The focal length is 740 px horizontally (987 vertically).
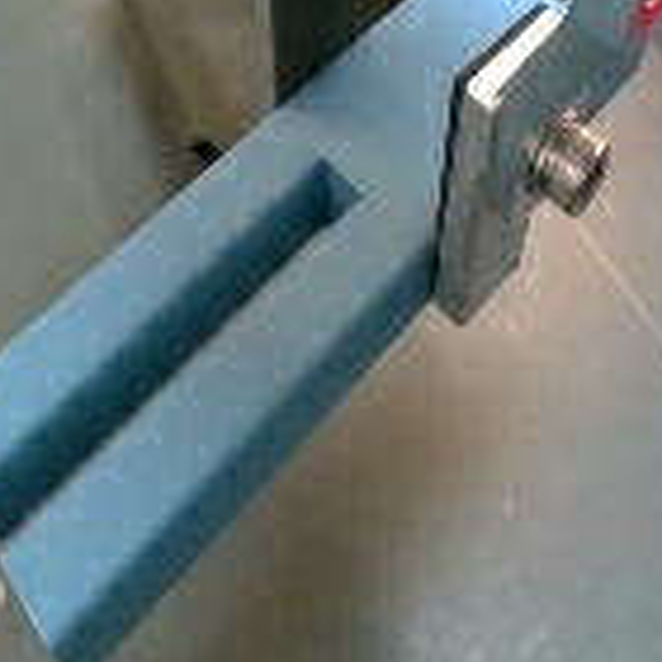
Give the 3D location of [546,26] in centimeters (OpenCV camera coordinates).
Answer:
(3.2, -3.4, 11.1)

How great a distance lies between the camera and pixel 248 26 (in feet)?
1.046

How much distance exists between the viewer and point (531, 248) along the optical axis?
0.273 metres

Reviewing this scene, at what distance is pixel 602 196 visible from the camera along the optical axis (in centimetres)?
28.6

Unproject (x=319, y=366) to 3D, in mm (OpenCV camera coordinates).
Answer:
(-2, 5, 126)

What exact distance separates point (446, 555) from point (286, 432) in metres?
0.106

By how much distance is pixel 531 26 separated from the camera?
11.2 cm

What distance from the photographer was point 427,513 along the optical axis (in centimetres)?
22.3

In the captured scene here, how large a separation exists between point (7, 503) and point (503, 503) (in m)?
0.149

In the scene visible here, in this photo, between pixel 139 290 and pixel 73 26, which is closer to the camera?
pixel 139 290

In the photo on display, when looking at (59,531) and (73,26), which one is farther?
(73,26)

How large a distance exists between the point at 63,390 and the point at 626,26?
0.096 meters

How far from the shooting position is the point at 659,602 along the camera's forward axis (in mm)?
211

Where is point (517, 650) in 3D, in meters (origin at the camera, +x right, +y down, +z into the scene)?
(0.052, 0.066, 0.204)

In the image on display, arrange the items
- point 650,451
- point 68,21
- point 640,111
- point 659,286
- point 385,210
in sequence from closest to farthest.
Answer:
point 385,210, point 650,451, point 659,286, point 640,111, point 68,21

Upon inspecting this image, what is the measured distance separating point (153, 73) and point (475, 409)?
14.0 cm

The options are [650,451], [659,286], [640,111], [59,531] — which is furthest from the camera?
[640,111]

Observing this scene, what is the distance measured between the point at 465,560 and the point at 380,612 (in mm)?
28

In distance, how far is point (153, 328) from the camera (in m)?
0.131

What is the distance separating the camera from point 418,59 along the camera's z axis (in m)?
0.158

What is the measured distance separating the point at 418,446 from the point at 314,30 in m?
0.115

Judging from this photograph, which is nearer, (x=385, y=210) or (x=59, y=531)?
(x=59, y=531)

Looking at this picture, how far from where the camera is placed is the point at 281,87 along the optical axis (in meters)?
0.152
